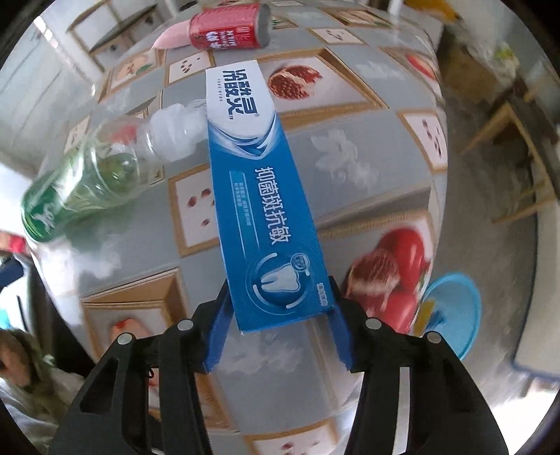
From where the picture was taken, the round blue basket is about 422 mm away.
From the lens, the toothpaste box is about 97 mm away.
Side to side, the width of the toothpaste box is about 44 mm.
